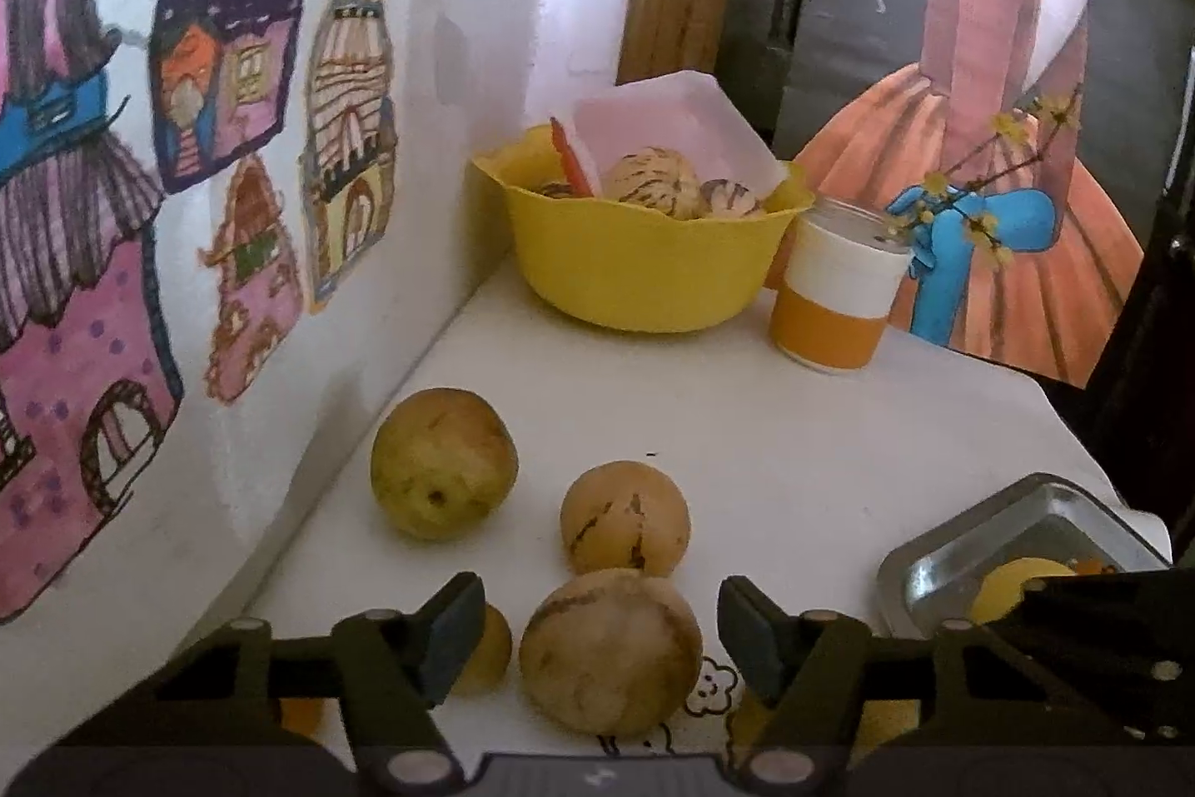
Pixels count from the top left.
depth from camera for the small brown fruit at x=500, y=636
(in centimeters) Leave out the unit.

16.8

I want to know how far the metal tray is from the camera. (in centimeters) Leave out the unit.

23.1

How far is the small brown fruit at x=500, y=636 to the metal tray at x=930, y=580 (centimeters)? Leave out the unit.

18.0

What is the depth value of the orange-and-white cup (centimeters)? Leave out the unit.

34.8

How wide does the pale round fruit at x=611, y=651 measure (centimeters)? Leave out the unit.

4.9

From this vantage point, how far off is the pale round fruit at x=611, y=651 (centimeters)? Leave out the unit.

15.1

